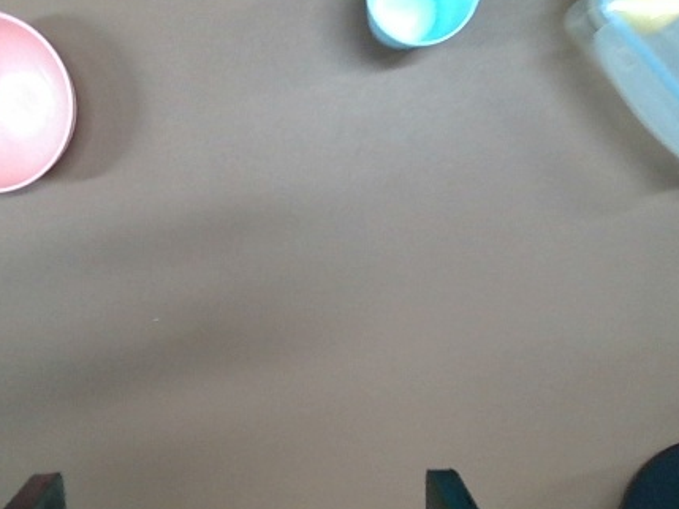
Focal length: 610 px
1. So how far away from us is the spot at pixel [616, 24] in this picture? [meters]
0.429 m
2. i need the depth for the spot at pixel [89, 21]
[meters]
0.479 m
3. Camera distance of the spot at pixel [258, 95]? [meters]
0.499 m
